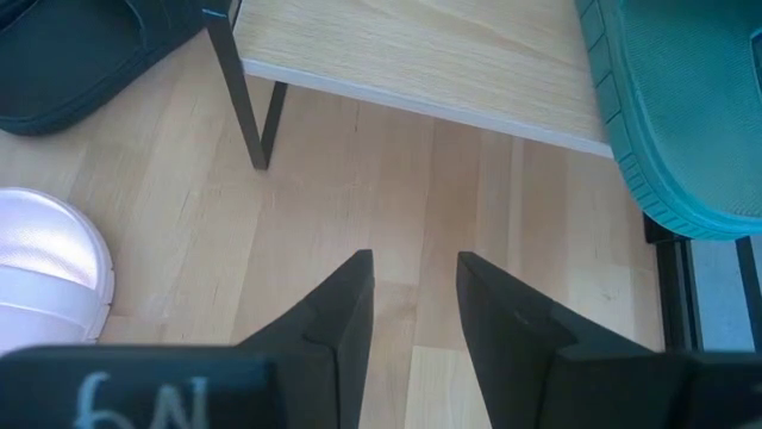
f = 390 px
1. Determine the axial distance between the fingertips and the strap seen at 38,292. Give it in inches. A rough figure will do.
Around 4 inches
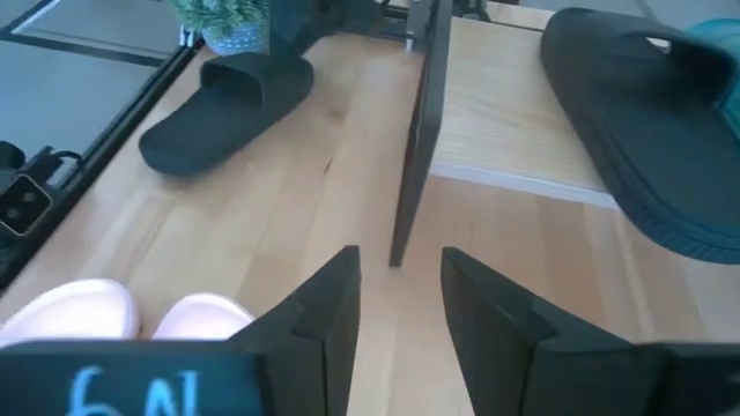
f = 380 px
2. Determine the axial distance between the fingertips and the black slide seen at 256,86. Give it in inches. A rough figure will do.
Around 15 inches
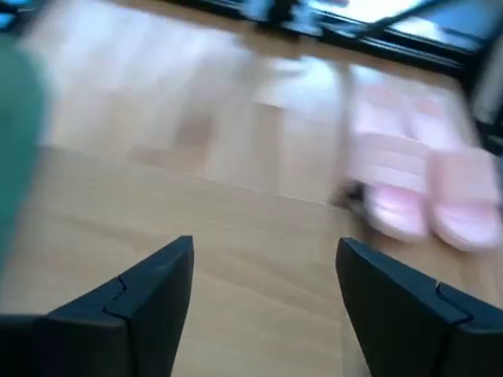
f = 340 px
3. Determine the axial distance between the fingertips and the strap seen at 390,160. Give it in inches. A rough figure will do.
Around 12 inches
